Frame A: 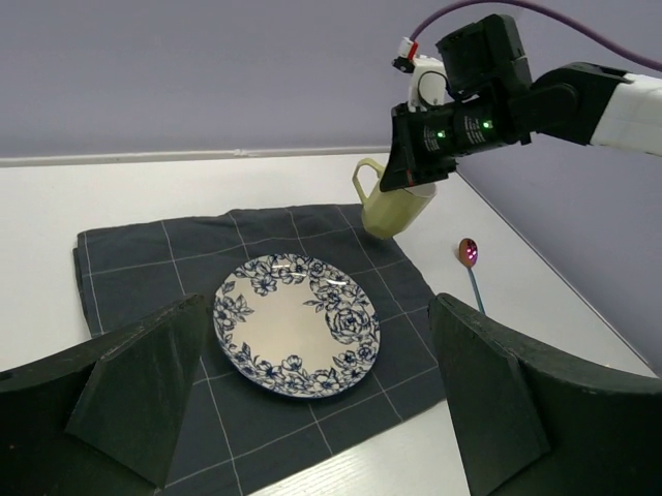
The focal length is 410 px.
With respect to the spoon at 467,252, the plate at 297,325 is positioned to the left in the frame.
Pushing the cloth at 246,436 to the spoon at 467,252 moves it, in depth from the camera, farther
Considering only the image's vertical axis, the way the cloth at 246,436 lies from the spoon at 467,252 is down.
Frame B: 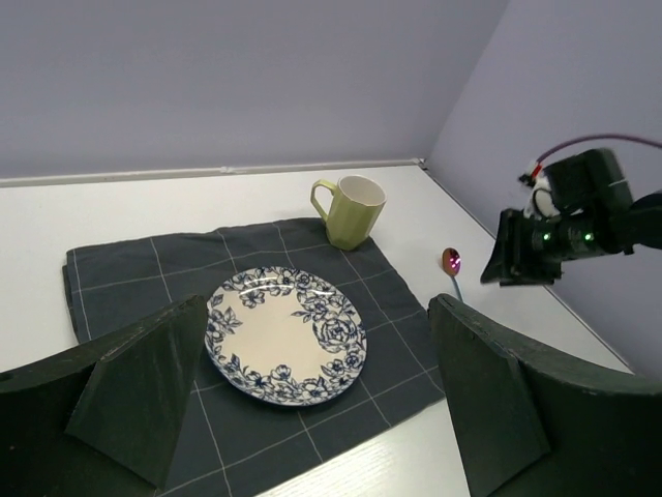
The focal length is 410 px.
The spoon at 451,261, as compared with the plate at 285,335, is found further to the right in the image.
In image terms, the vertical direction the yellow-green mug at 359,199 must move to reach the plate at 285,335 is down.
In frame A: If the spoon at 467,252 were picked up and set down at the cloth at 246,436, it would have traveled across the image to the left.
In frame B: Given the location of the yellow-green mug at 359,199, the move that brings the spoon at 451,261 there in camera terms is 6.8 inches to the left, 4.1 inches up and 2.9 inches back.
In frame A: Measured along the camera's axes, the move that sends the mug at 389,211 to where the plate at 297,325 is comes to 5.1 inches to the left, 6.0 inches down and 2.9 inches back.
